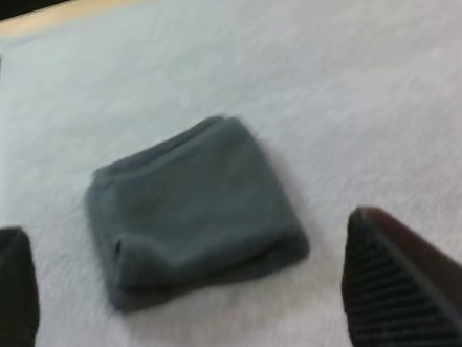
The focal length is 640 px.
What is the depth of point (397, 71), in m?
0.584
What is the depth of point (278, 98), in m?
0.602
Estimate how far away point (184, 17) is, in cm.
74.6
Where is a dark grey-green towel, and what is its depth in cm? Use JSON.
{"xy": [193, 212], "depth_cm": 50.1}
